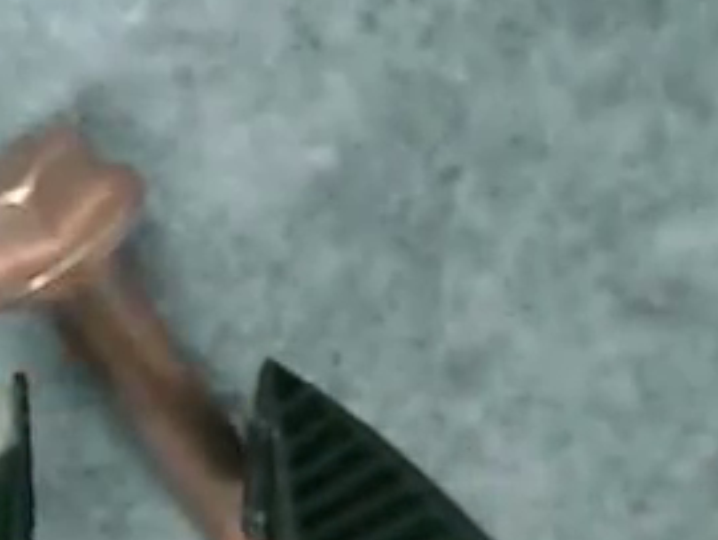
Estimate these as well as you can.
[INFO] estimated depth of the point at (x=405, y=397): 0.13 m.
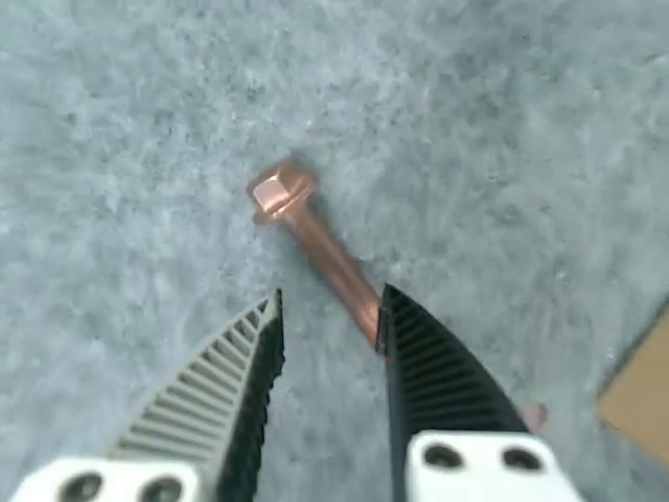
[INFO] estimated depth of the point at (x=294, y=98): 0.13 m.
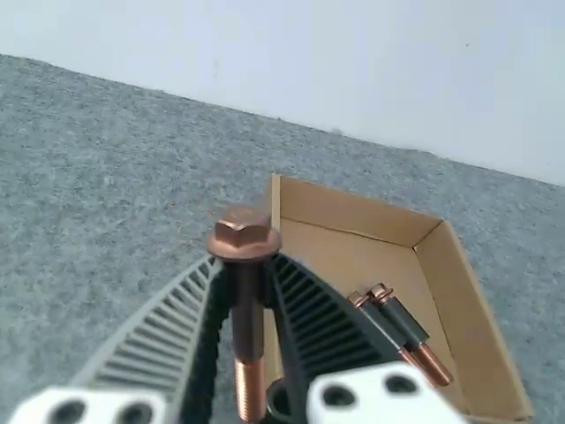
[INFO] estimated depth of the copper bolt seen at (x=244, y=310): 0.12 m.
